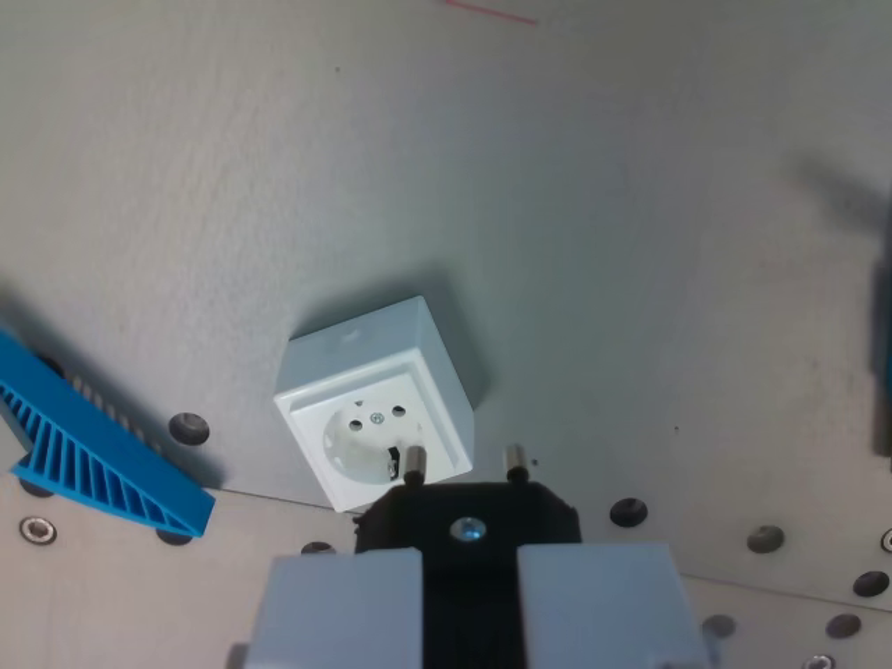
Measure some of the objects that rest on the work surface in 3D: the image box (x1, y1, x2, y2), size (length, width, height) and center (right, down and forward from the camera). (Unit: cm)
1. white power socket: [275, 297, 474, 512], [6.2, 6.0, 4.8], [-2.6, 2.6, 34.7] cm

